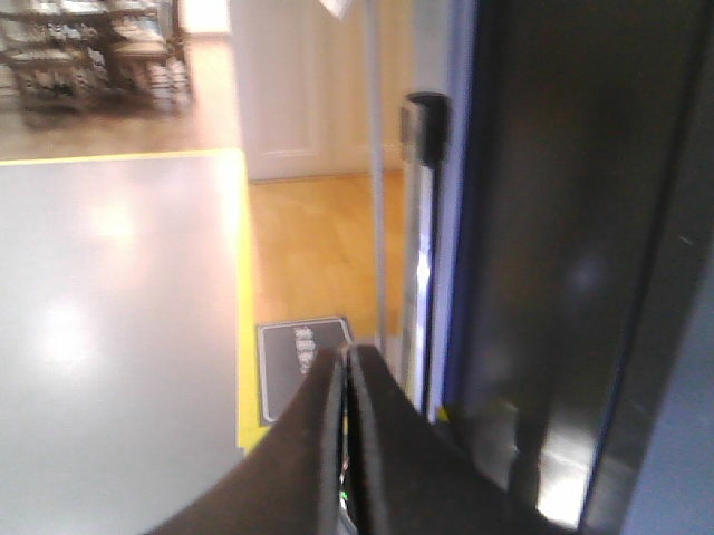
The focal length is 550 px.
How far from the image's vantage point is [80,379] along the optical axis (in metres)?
1.44

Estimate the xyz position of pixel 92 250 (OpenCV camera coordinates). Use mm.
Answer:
(-899, 10, 2014)

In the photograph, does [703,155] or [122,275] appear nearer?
[703,155]

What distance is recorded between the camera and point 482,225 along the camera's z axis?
101.9cm

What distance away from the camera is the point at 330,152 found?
8.330 ft

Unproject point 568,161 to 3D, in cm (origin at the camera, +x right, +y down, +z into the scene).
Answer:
(30.3, -11.5, 73.8)

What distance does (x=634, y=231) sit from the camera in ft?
2.05

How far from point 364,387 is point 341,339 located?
1.48 metres

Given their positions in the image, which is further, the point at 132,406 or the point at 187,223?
the point at 187,223

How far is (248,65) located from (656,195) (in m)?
2.01

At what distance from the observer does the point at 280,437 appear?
0.08 m

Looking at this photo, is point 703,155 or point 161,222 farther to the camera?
point 161,222

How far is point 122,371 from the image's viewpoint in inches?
57.47

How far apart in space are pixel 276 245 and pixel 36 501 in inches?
42.31

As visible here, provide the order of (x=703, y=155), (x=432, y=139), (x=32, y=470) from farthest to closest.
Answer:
1. (x=32, y=470)
2. (x=432, y=139)
3. (x=703, y=155)

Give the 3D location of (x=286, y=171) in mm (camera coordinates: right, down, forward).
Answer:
(-252, -350, 2535)

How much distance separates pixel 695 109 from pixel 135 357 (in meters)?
1.39

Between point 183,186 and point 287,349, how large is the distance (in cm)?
124.0

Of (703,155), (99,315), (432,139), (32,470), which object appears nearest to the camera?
(703,155)

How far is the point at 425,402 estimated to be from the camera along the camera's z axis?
3.446ft

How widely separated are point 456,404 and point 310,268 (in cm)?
78.1

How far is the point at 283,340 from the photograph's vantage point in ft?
5.16

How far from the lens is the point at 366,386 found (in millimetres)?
97
